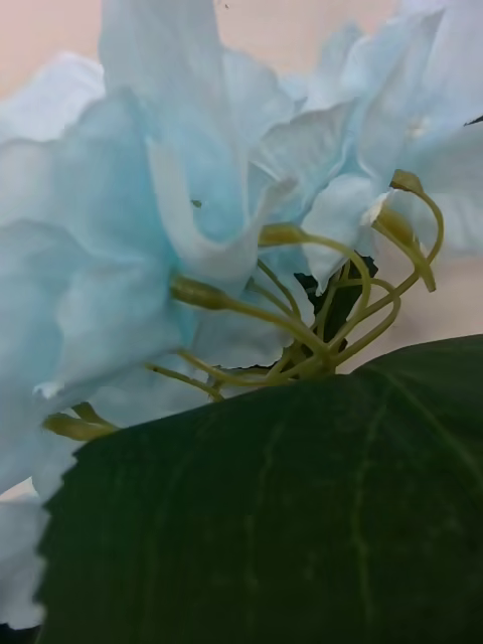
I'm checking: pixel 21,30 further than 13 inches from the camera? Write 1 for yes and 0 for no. 0
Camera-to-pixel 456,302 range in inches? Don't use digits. Six inches
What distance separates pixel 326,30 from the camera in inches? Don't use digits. Six inches
